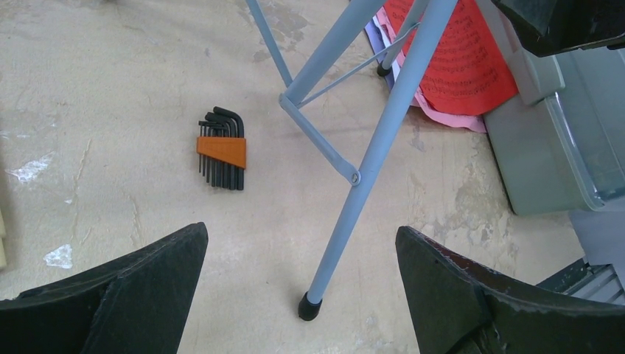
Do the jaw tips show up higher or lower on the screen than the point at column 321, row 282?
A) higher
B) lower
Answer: A
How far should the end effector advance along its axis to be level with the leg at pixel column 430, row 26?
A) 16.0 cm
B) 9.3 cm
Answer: B
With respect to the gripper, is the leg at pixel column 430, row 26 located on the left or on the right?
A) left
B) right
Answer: B
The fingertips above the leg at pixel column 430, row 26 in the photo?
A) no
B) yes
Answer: A
